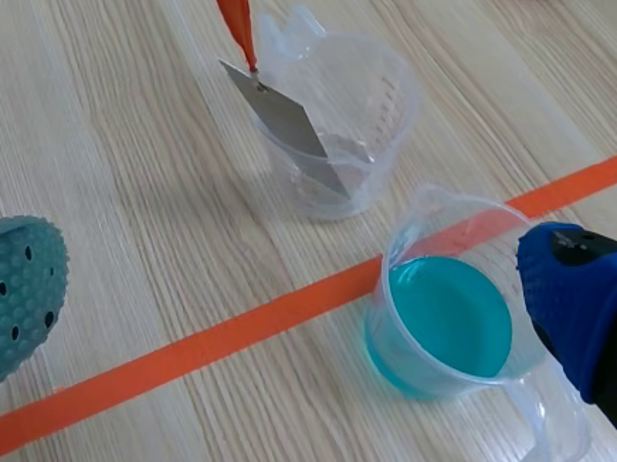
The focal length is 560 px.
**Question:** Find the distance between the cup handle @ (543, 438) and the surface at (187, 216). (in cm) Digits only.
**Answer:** 25.0

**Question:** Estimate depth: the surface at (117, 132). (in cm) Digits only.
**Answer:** 39.3

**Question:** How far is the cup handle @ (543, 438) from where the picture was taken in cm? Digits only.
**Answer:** 29.6

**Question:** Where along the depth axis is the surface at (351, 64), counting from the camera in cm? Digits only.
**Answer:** 33.8

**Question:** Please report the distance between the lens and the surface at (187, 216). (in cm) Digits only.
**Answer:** 36.3

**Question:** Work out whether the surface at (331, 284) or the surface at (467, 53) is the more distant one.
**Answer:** surface at (467, 53)

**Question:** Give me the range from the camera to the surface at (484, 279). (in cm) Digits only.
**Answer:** 31.0

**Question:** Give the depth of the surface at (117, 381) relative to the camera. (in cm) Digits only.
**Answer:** 31.4

